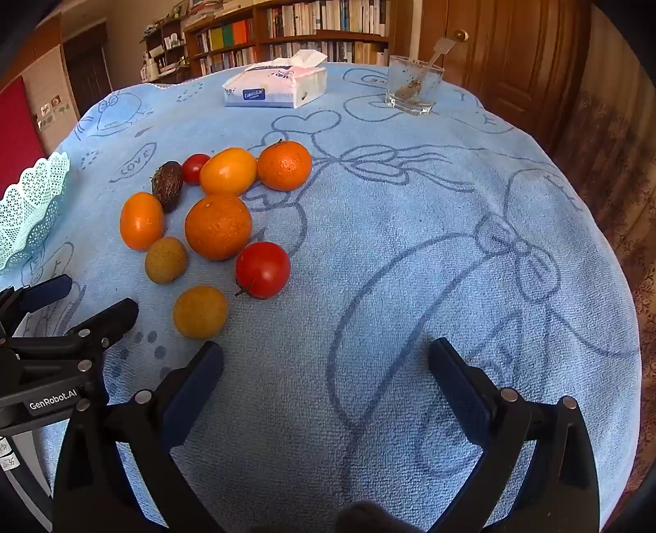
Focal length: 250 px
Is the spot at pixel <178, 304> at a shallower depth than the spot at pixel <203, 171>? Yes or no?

Yes.

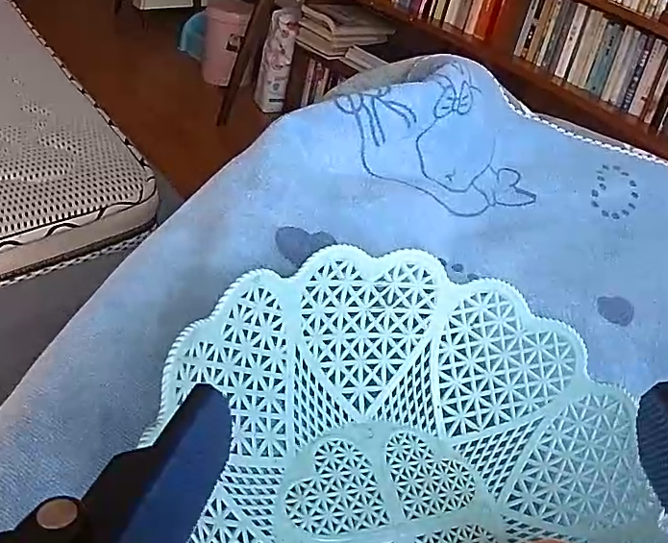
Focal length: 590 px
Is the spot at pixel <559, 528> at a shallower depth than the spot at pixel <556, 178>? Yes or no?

Yes.

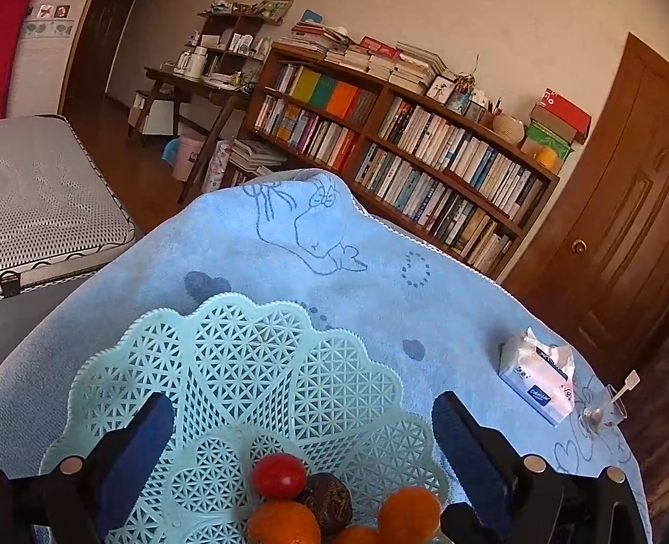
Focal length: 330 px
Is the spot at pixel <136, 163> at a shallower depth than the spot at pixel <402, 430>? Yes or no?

No.

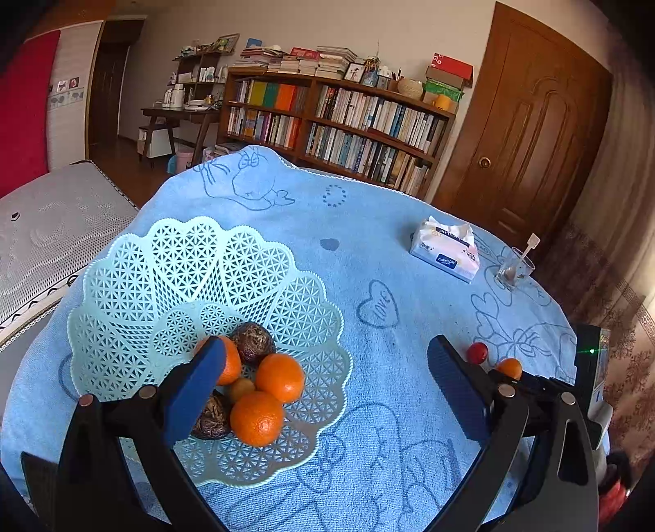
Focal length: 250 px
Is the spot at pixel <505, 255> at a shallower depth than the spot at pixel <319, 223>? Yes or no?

No.

